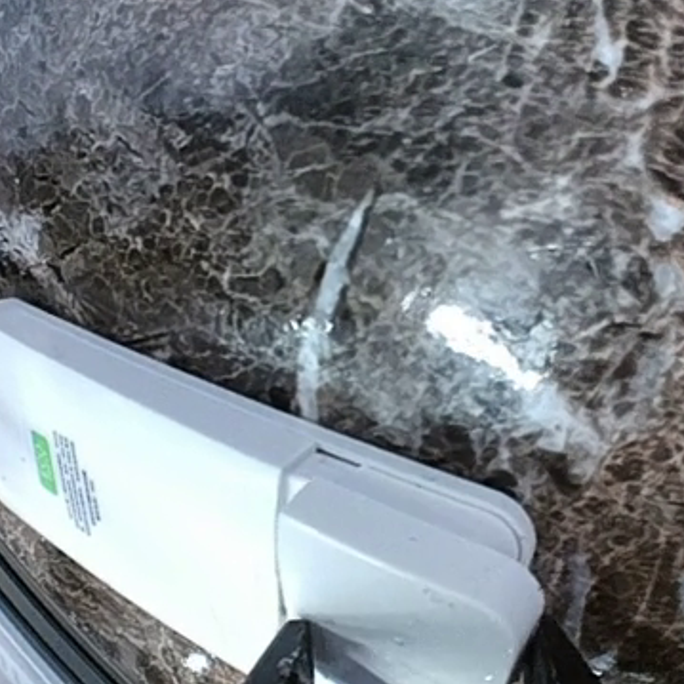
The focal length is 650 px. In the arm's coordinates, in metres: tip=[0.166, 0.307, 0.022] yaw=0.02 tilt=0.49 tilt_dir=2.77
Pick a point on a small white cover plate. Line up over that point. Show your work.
Small white cover plate: pixel (406, 610)
Where the gripper would land: (419, 647)
Error right in the image: about 0.001 m
Error up in the image: about 0.015 m
Image right, in the arm's axes = (cos(yaw), sin(yaw)) = (cos(0.02), sin(0.02)) = (1.000, 0.020)
Image up, in the arm's axes = (-sin(yaw), cos(yaw)) = (-0.020, 1.000)
Move = error right * image right + error up * image up = 0.001 * (1.000, 0.020) + 0.015 * (-0.020, 1.000) = (0.001, 0.015) m
Target = tip + move = (0.166, 0.307) + (0.001, 0.015) = (0.167, 0.322) m
Distance to move = sqrt(0.001^2 + 0.015^2) = 0.015 m
Already lined up (within 0.02 m)? 0.015 < 0.02, so yes
